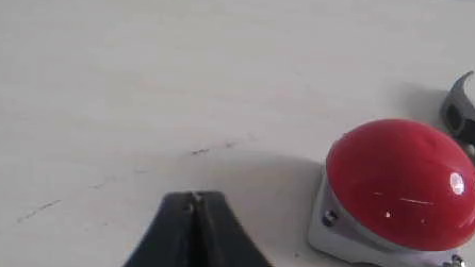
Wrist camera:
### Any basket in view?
no

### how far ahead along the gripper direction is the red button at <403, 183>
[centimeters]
14

